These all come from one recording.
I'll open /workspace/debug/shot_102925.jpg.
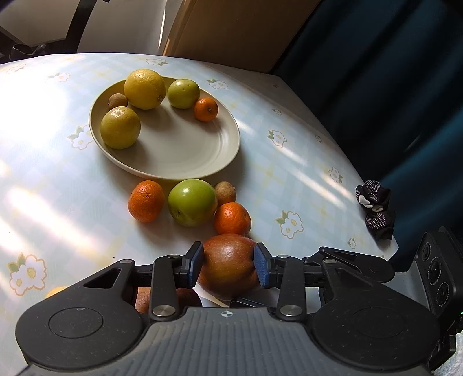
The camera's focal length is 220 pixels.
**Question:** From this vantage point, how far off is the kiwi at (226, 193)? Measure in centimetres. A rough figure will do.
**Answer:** 23 centimeters.

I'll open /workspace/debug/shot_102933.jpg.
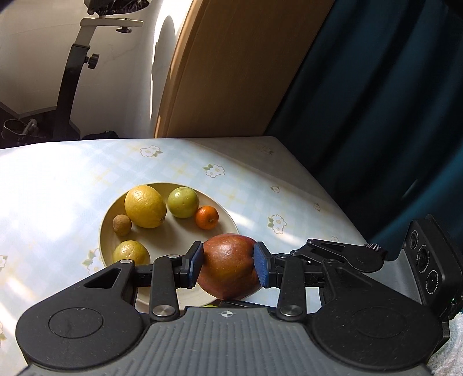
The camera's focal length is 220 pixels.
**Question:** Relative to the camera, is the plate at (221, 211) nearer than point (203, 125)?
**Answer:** Yes.

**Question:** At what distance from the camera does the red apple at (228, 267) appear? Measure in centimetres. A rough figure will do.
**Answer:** 14 centimeters.

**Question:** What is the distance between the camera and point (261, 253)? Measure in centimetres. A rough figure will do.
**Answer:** 13 centimeters.

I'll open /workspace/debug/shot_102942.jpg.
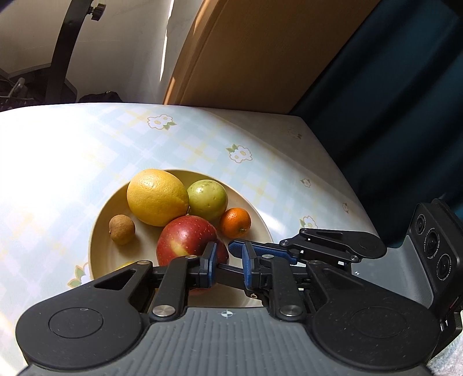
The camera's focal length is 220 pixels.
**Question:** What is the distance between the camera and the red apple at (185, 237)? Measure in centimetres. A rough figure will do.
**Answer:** 16 centimeters.

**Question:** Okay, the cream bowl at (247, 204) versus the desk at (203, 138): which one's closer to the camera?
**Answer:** The cream bowl.

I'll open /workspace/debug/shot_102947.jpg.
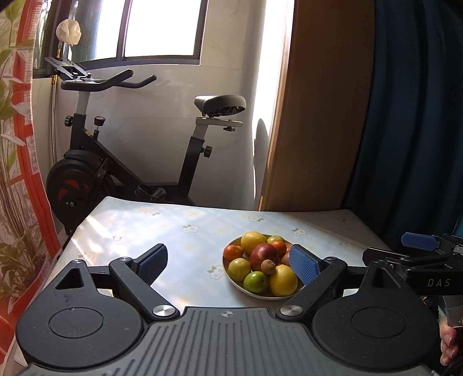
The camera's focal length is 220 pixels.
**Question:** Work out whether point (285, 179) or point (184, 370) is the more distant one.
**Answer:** Point (285, 179).

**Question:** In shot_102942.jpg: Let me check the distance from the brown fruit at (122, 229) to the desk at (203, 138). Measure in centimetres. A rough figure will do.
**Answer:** 20 centimeters.

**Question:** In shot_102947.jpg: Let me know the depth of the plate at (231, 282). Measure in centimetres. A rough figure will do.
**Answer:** 39 centimeters.

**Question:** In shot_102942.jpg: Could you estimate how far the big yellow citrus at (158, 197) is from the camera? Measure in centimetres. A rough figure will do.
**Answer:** 18 centimeters.

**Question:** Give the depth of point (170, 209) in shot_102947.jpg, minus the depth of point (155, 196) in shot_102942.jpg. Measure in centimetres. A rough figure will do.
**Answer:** 45 centimeters.

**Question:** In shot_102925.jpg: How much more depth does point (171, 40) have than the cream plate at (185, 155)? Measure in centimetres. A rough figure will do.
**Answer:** 15 centimeters.

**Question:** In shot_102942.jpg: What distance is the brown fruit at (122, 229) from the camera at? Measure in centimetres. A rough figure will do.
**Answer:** 18 centimeters.

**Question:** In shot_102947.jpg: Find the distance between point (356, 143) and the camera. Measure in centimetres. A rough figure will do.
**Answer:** 64 centimeters.

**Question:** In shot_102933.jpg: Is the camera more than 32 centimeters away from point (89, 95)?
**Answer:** Yes.

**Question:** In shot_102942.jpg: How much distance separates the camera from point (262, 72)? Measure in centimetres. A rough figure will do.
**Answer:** 38 centimeters.

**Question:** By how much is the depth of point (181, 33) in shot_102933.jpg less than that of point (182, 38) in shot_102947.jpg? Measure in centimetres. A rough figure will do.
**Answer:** 67 centimeters.

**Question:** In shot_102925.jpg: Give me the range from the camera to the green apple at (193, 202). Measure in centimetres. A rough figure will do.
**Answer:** 19 centimeters.

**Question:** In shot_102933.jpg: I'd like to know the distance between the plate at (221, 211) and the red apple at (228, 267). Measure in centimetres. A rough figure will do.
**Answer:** 20 centimeters.

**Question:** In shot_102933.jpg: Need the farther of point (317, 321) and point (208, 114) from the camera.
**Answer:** Point (208, 114).

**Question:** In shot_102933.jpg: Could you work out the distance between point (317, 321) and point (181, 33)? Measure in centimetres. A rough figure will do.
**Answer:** 49 centimeters.

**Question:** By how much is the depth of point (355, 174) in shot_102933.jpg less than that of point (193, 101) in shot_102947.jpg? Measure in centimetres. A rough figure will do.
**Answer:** 56 centimeters.

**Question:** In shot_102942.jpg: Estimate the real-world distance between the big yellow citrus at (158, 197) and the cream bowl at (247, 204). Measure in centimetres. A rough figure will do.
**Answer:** 12 centimeters.

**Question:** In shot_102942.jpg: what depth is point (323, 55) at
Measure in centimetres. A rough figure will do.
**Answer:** 38 centimeters.

